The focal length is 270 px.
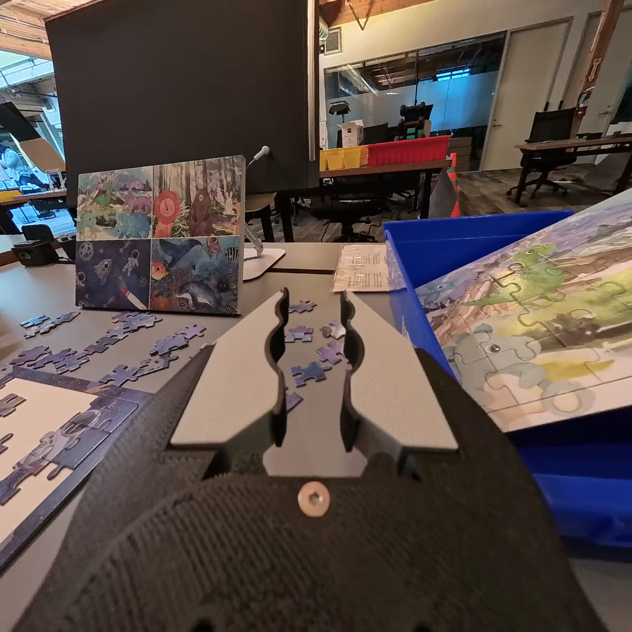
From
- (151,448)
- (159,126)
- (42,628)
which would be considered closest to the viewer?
(42,628)

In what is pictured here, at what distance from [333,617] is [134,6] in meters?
0.670

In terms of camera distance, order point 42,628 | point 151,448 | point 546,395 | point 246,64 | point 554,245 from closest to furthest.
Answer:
point 42,628 → point 151,448 → point 546,395 → point 554,245 → point 246,64

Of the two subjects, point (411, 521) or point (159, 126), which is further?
point (159, 126)

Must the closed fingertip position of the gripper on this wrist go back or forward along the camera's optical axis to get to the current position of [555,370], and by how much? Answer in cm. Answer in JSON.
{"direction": "forward", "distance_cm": 2.7}

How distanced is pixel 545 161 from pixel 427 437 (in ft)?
15.384

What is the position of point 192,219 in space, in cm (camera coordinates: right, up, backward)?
(-18.1, 14.2, -38.9)

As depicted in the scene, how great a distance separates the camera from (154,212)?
40.5cm

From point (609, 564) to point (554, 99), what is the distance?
7.577 metres

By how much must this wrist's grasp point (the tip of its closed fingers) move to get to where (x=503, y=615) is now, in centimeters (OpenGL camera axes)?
(2.7, -5.7, 11.5)

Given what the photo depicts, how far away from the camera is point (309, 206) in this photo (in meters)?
4.000

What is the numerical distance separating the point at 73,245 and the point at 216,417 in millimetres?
897

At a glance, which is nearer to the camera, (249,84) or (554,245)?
(554,245)

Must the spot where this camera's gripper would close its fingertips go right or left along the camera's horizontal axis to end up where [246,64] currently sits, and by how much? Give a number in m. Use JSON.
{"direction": "left", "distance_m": 0.096}

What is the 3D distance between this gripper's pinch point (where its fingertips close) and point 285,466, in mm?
131

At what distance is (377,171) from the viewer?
4.803 ft

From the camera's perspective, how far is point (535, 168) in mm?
3419

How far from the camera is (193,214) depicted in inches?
15.28

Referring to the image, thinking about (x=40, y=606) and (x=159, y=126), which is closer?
(x=40, y=606)

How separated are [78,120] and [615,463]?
786 millimetres

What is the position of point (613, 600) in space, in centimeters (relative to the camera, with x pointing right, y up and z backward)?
(14.0, -13.4, -12.5)

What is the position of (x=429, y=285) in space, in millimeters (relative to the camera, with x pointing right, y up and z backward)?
(145, 39, -340)

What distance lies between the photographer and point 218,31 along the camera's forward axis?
1.204 feet

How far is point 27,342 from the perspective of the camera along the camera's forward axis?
37.4cm

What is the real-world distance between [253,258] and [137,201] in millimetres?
220

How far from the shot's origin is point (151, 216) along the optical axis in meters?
0.407

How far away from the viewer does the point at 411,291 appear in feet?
0.592
